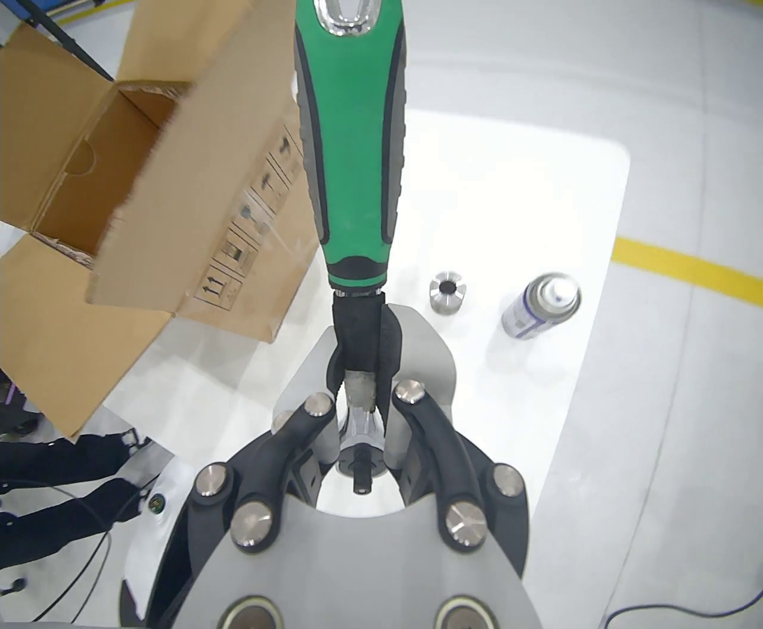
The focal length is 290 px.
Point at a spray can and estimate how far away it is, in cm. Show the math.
Pixel: (540, 306)
Edge pixels: (528, 283), (551, 328)
Size in the image = √((551 - 528)² + (328 - 283)²) = 51 px
Actual size ≈ 4.6 cm
Depth = focal length × actual size / size in the image = 290 × 4.6 / 51 = 26.2 cm
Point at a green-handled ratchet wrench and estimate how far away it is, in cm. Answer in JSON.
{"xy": [351, 149], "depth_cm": 6.9}
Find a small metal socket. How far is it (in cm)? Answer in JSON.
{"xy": [449, 290], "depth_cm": 30.5}
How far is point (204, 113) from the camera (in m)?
0.164
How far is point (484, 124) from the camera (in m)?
0.392
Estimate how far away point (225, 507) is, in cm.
6.3
